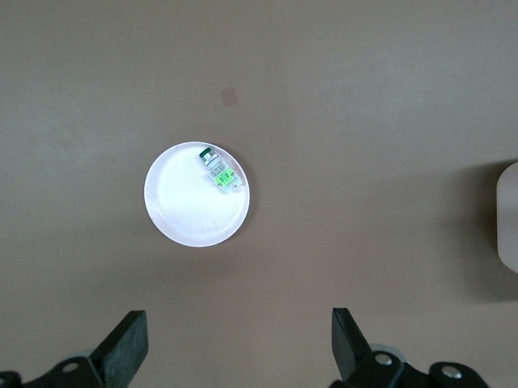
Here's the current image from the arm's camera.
Query: Find the distance between the plate at pixel <189, 209> and the camera. I need it in centimeters. Format: JSON
Result: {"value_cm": 56.4}
Query: Quick check: width of the plate at pixel <189, 209>? I need it in centimeters. Format: JSON
Result: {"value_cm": 18.6}
